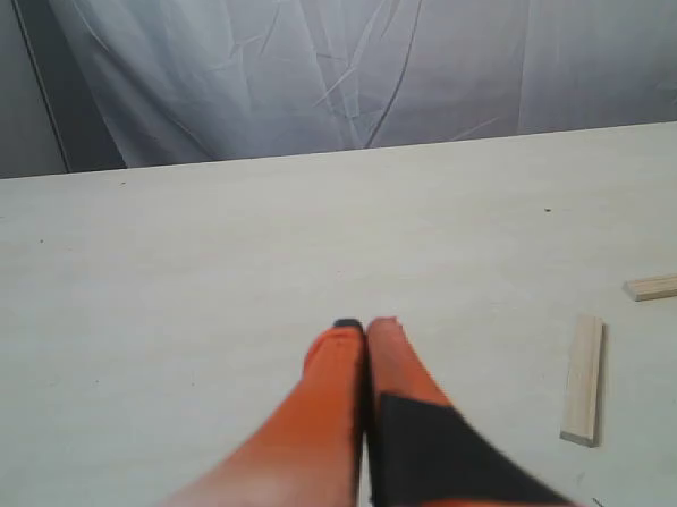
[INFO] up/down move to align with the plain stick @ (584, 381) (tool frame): Down by 159 mm
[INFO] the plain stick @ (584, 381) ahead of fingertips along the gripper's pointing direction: 200 mm
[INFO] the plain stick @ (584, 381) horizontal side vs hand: Right
